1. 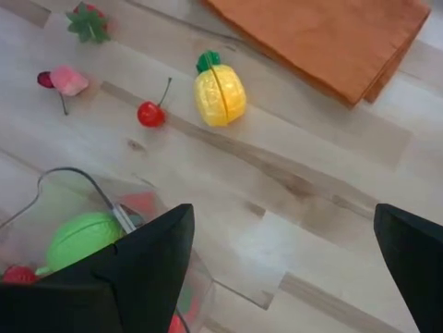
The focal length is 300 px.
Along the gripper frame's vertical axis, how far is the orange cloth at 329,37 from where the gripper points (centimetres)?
Up 7.1 centimetres
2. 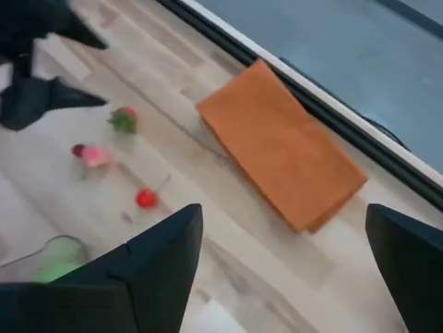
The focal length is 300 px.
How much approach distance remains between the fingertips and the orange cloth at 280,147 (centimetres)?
30.1 centimetres
